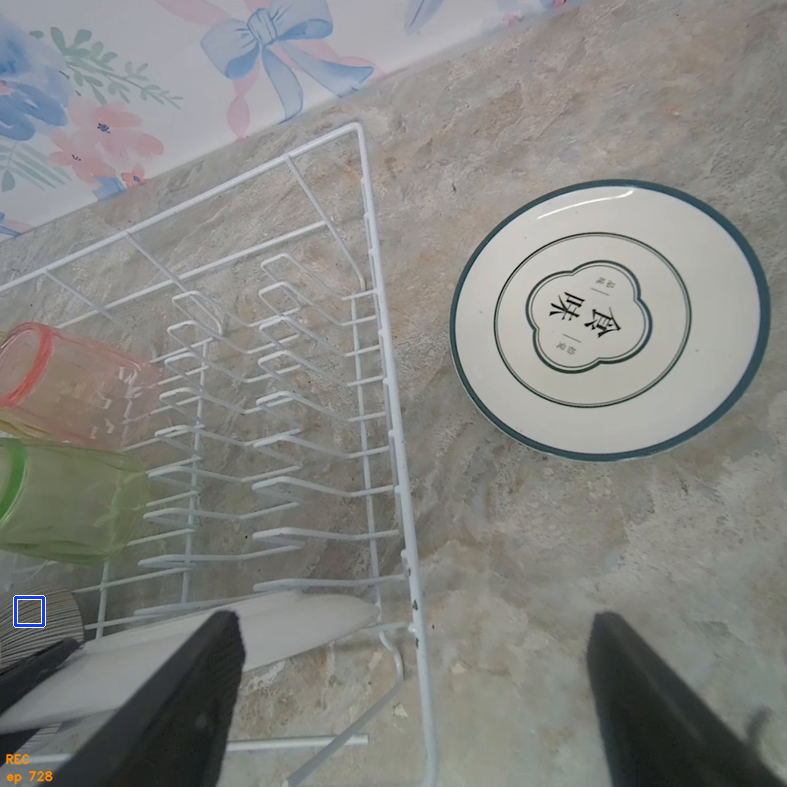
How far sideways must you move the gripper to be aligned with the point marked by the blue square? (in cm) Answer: 27.1 cm to the left.
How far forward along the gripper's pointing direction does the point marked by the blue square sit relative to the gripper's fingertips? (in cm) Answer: 16.5 cm.
